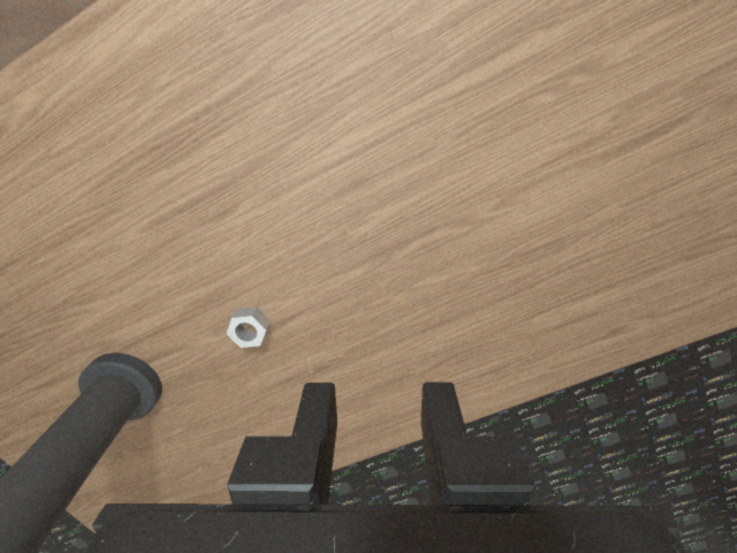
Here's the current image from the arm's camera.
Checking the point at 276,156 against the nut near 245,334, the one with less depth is the point at 276,156.
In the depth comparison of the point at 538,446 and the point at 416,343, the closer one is the point at 416,343.
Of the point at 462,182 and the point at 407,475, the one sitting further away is the point at 407,475.
